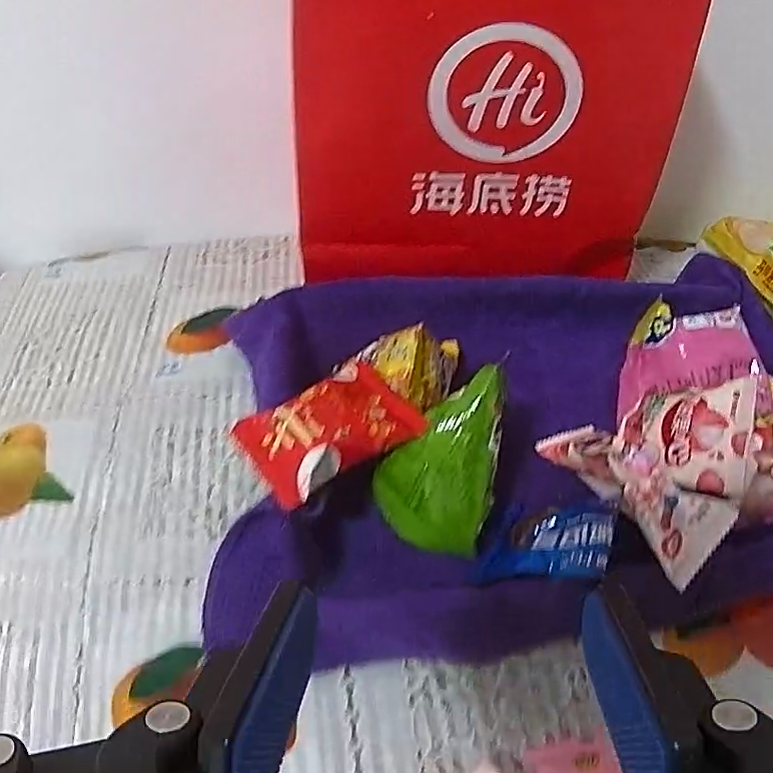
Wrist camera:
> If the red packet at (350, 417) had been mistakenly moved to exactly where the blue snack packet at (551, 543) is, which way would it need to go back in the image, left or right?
left
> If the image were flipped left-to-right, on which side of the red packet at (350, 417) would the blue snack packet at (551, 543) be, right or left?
left
